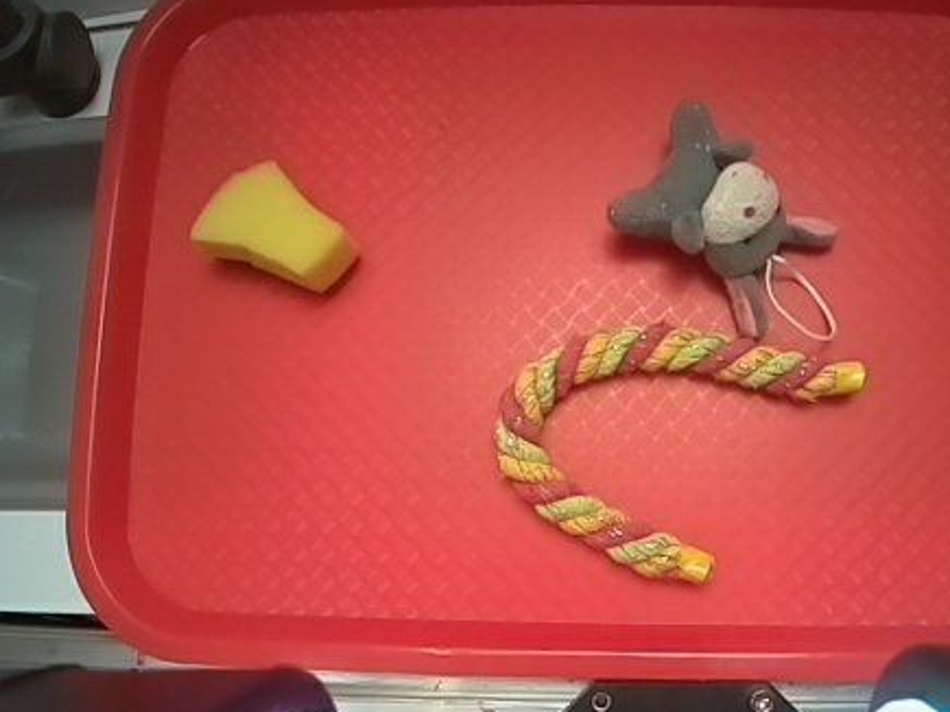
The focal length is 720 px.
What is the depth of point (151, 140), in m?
0.311
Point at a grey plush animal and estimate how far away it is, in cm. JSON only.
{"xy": [710, 210], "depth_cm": 27.5}
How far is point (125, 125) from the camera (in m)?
0.304
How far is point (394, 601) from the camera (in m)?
0.294
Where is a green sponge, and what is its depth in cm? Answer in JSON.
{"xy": [274, 230], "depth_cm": 28.7}
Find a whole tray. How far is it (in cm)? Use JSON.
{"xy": [590, 588], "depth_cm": 29.3}
